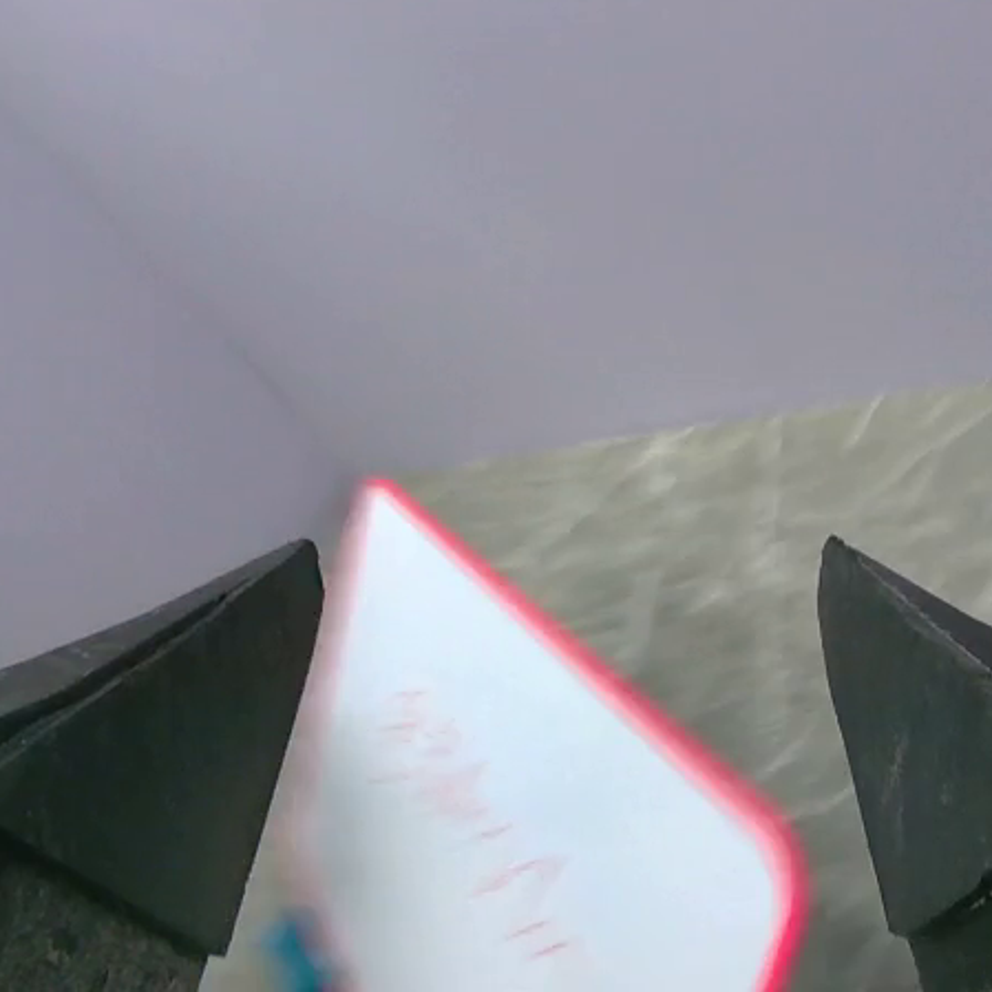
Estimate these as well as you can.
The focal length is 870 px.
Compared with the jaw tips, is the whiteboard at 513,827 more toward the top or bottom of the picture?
bottom
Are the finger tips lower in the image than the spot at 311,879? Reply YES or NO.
NO
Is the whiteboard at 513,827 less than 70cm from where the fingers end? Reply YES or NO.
YES
